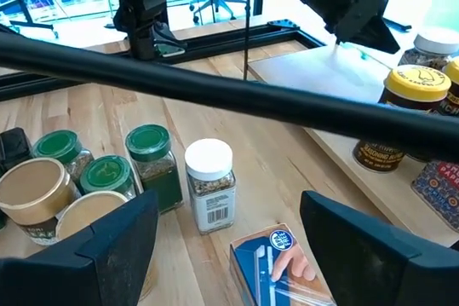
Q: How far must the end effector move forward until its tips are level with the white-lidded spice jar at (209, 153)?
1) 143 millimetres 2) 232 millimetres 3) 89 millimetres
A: 1
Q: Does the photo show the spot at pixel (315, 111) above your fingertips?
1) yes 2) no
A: 1
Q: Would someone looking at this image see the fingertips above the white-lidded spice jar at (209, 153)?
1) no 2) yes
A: 1
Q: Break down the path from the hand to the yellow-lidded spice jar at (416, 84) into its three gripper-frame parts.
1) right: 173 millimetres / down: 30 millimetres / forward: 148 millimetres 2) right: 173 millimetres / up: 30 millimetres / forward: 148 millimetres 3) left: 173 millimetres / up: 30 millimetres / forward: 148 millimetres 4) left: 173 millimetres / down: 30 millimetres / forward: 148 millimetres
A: 2
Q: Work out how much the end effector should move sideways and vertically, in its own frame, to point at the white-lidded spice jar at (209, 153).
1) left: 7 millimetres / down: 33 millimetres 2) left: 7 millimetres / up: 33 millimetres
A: 1
